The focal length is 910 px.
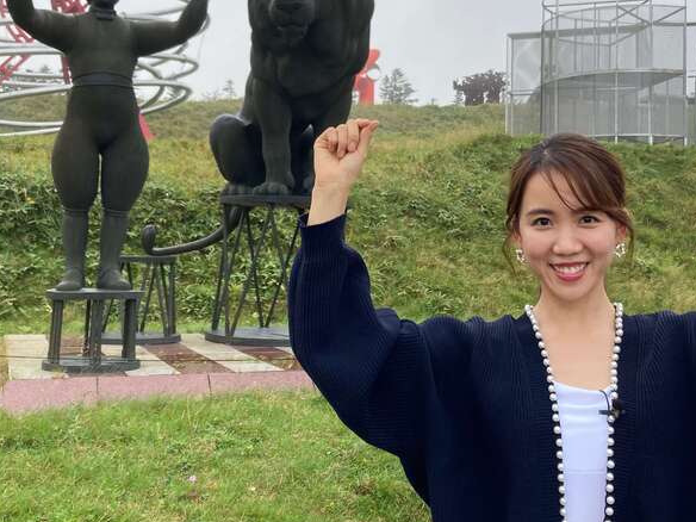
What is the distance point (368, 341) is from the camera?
55.8 inches

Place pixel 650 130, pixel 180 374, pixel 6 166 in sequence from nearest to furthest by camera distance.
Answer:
pixel 180 374, pixel 6 166, pixel 650 130

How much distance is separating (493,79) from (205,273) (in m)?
28.0

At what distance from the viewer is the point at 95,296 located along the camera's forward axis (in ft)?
15.0

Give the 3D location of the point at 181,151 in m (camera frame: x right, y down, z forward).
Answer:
(-2.51, -1.66, 13.95)

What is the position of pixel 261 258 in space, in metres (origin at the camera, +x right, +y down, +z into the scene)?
(-0.90, -0.04, 9.66)

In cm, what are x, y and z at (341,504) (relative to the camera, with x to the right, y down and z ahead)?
(-2, 86, 329)

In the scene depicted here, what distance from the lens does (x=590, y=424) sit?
1.42m

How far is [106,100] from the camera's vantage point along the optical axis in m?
4.64

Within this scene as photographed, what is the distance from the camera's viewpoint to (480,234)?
36.7 feet

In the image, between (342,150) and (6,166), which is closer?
(342,150)

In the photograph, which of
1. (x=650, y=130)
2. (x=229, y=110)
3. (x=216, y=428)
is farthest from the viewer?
(x=229, y=110)

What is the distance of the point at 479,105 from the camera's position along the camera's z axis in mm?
29329

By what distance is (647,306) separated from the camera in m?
9.69

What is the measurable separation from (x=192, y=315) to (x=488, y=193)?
4.99 m

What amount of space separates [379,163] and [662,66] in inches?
209

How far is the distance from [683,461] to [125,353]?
3.84 meters

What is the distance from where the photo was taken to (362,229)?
10785mm

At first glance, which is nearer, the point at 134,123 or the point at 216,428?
the point at 216,428

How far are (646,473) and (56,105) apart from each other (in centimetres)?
2864

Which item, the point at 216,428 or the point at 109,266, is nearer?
the point at 216,428

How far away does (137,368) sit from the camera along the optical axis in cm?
477

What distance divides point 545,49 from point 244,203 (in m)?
11.4
